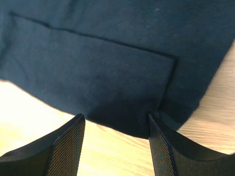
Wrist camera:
1. How far into the scene is the black shirt near (93, 72), counting from the camera?
16.9cm.
2. Depth check: which is nearer the camera, the spot at (62, 47) or the spot at (126, 29)?
The spot at (126, 29).
3. Estimate the distance that separates the black shirt near (93, 72) and the spot at (171, 106).
7.3cm.
